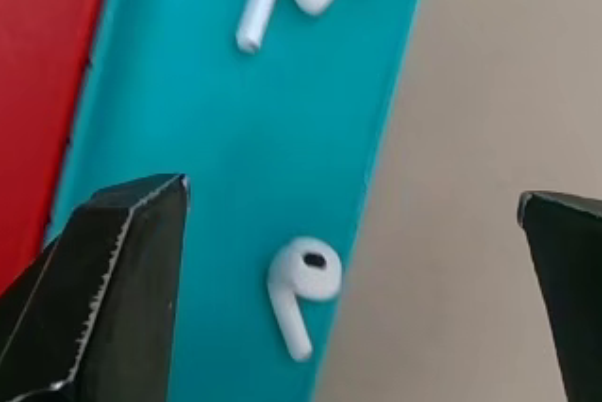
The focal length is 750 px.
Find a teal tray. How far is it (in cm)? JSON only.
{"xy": [270, 133], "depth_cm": 19.1}
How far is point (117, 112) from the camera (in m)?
0.179
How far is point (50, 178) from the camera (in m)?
0.177
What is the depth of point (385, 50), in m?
0.195
